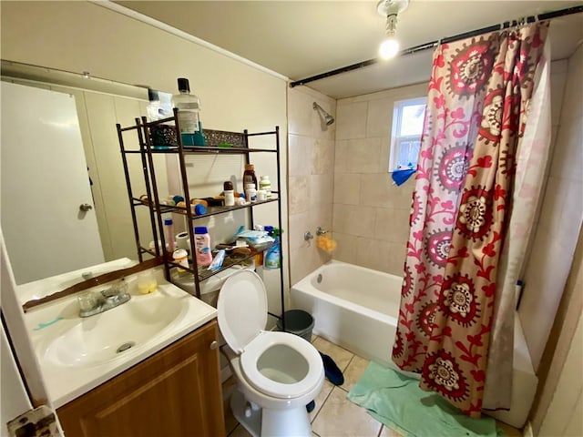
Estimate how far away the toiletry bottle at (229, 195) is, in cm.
128.1
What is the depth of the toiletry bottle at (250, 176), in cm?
143.2
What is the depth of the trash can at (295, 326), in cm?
202.9
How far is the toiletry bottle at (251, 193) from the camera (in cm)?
141.5
